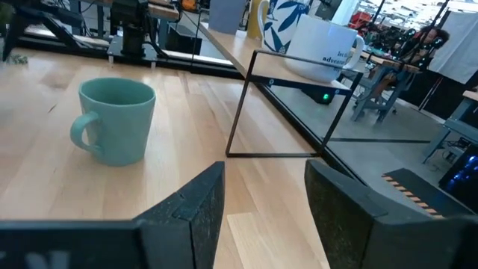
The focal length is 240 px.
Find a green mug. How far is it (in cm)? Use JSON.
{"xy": [116, 134], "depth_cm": 28.1}
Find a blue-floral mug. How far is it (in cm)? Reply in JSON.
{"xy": [286, 10], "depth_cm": 47.5}
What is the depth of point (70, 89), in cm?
44.8
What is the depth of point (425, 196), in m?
2.27
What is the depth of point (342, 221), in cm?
7.2
